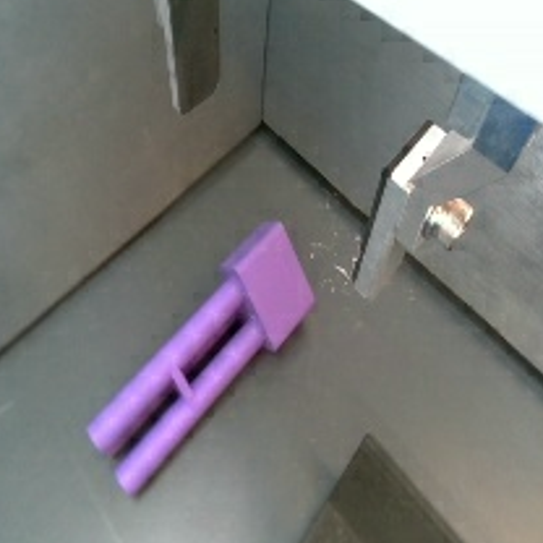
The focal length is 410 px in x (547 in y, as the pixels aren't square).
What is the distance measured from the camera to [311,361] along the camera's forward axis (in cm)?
29.3

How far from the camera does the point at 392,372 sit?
0.293m

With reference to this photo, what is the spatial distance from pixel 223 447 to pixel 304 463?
0.052 meters

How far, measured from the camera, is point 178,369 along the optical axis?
24.6cm

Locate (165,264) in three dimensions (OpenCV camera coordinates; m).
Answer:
(-0.084, -0.004, 0.322)

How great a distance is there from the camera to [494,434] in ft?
0.912

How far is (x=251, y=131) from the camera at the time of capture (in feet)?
1.275

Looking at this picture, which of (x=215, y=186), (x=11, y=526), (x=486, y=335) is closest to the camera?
(x=11, y=526)

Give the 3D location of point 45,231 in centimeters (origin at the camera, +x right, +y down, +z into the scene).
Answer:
(-16.4, -2.2, 28.6)

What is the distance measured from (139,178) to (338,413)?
0.201m

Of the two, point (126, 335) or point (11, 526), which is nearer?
point (11, 526)

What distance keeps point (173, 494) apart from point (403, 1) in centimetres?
24.3

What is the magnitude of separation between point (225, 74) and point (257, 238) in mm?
145

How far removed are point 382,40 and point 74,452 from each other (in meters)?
0.322

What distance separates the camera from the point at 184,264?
1.058ft

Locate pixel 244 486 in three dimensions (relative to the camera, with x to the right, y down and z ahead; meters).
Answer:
(-0.017, 0.100, 0.256)

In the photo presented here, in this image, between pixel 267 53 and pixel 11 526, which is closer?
pixel 11 526

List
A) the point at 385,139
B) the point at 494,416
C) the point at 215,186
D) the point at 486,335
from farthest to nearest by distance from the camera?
1. the point at 215,186
2. the point at 385,139
3. the point at 486,335
4. the point at 494,416

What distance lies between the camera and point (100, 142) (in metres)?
0.302

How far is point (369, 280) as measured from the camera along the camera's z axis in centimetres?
13.4

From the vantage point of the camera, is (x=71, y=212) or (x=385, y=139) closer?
(x=71, y=212)

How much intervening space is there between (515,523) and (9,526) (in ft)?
0.999

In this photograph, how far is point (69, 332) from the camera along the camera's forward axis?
294 mm
